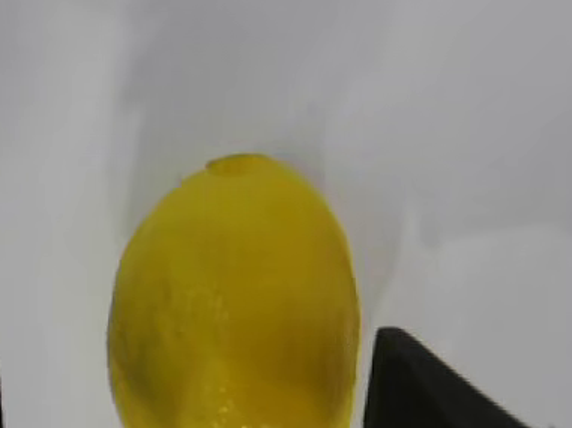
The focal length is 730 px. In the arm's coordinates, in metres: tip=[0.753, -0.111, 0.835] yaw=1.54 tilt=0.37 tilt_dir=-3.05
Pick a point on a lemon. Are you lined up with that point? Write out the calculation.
Lemon: at (234, 335)
Spot straight below the gripper: (178, 381)
Offset right in the picture ≈ 0.009 m
Offset up in the picture ≈ 0.009 m
Picture right, in the arm's axes = (cos(yaw), sin(yaw)) = (cos(1.54), sin(1.54)) = (0.031, 1.000)
Picture up, in the arm's axes = (-sin(yaw), cos(yaw)) = (-1.000, 0.031)
Move = offset right · picture right + offset up · picture up = 0.009 · (0.031, 1.000) + 0.009 · (-1.000, 0.031) = (-0.009, 0.009) m
New position = tip + move = (0.753, -0.111) + (-0.009, 0.009) = (0.744, -0.102) m
Distance to move = √((-0.009)² + 0.009²) = 0.013 m
Lined up (within 0.02 m)? 0.013 < 0.02, so yes
